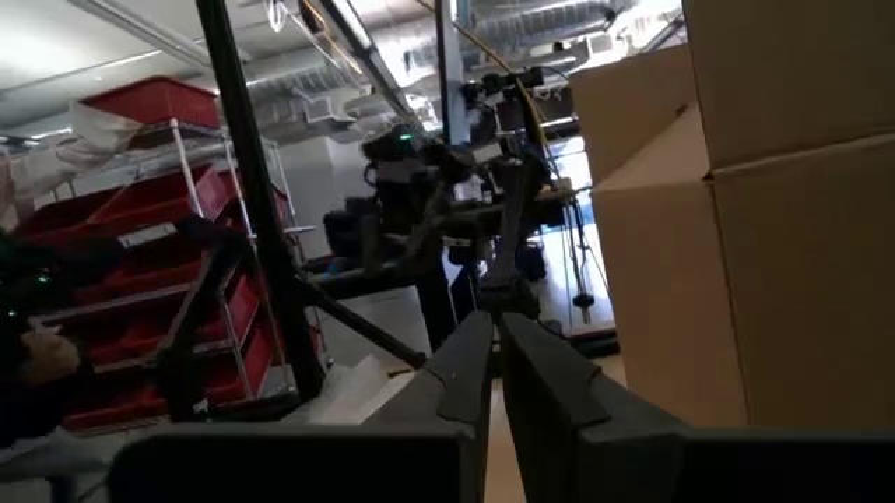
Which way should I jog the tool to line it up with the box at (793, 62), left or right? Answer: Going by the photo, right.
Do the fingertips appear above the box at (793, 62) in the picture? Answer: No.
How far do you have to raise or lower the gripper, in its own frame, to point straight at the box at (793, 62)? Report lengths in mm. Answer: Nudge it 65 millimetres up.
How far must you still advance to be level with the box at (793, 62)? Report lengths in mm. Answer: 122 millimetres or so.
